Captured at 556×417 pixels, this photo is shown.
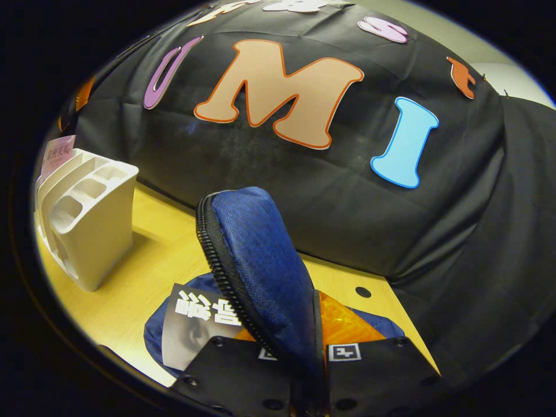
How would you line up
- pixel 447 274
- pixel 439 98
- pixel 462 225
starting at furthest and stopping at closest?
pixel 447 274, pixel 462 225, pixel 439 98

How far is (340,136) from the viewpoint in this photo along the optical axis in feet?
1.34

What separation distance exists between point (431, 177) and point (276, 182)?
17.72 inches

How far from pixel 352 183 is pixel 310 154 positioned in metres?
0.14

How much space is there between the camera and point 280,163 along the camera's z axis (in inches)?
17.62

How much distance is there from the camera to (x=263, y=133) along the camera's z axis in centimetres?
42.2

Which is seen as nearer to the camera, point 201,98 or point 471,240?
point 201,98

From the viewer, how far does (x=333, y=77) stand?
0.34 metres

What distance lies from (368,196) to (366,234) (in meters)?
0.13

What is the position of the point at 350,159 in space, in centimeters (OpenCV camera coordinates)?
(17.6, -14.1, 42.4)

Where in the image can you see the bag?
(265, 272)

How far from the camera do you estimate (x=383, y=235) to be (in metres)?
0.48

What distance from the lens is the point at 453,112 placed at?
31.8 centimetres

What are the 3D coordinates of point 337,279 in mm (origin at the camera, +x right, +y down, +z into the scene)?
(160, 225, 461)

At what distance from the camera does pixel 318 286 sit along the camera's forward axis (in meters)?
0.41

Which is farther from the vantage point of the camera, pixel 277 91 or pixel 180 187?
pixel 180 187

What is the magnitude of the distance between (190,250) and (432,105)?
0.81 metres

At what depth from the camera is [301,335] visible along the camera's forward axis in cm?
6.1
